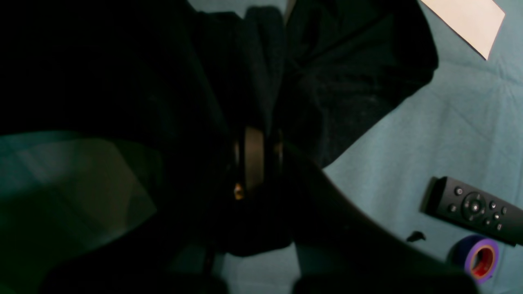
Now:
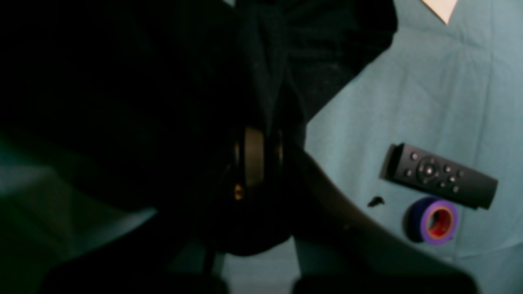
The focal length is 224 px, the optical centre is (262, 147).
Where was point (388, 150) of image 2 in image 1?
[429, 182]
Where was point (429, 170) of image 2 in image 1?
[475, 207]
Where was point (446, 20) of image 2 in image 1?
[486, 56]
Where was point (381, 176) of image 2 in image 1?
[421, 210]
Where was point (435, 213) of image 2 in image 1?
[480, 252]
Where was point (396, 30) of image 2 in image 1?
[436, 66]
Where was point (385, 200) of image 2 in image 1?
[426, 236]
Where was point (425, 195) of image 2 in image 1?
[470, 233]
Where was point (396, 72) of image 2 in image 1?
[436, 105]
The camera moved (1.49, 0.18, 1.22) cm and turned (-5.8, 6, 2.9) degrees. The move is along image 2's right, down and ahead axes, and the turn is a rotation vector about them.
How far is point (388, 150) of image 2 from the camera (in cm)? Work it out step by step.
In image 1: (429, 182)
Lens distortion: small
Corrected for the turn = (429, 182) rotated by (5.8, -6, -2.9) degrees = (395, 150)
Parallax in x = 395 - 388 = 7 px, too small to triangulate
Depth: about 24.5 cm
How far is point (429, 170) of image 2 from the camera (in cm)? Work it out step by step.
In image 1: (475, 207)
Lens distortion: small
Corrected for the turn = (475, 207) rotated by (5.8, -6, -2.9) degrees = (433, 170)
Parallax in x = 433 - 429 = 4 px, too small to triangulate
Depth: about 24.3 cm
